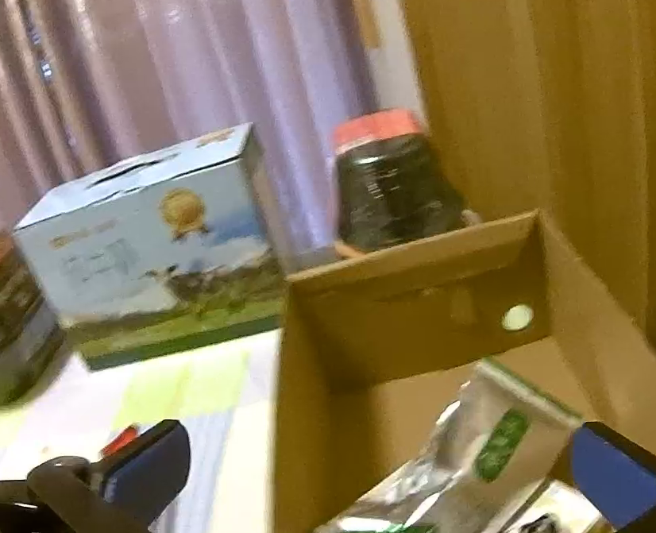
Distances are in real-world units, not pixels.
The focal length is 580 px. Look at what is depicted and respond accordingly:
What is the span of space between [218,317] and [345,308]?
0.210 meters

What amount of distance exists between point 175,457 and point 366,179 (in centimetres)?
44.1

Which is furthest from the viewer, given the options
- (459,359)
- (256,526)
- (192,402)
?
(192,402)

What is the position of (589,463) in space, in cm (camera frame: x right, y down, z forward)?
(5.4, 4.1, 11.1)

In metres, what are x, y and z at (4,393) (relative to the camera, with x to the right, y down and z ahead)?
(-0.413, 0.156, 0.661)

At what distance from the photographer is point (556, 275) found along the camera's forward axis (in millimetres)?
445

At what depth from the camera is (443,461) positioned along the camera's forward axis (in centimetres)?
35.1

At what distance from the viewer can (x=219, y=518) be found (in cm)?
44.4

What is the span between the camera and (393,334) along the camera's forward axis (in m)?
0.500

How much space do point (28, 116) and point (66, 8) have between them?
0.315 m

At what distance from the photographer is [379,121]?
0.608 m

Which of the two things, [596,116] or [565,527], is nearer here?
[565,527]

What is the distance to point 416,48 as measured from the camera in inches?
26.68

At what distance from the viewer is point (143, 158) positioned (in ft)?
2.135

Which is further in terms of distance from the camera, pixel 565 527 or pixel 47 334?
pixel 47 334

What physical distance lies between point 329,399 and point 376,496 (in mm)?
157

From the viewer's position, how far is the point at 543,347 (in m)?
0.502
